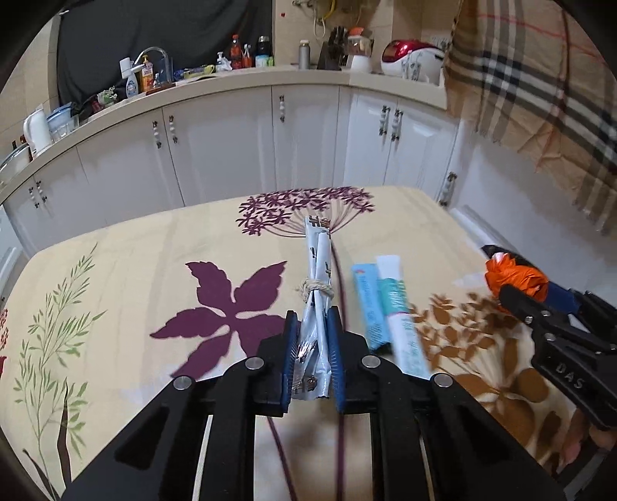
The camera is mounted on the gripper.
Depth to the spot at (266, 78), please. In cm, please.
It's roughly 68.8 centimetres from the lens.
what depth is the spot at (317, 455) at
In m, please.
Around 0.103 metres.
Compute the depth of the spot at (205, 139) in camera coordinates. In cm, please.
Depth: 78.6 centimetres.
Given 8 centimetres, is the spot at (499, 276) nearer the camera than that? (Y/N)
N
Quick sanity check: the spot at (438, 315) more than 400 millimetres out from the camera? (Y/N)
N
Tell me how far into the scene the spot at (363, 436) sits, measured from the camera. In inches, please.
Roughly 4.4 inches.
